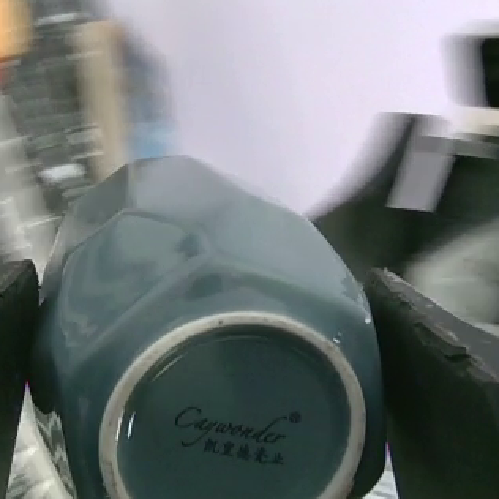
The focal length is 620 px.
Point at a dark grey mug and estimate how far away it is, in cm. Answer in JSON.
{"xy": [207, 378], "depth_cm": 10.2}
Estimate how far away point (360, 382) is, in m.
0.108
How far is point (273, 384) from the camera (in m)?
0.104
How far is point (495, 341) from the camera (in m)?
0.098
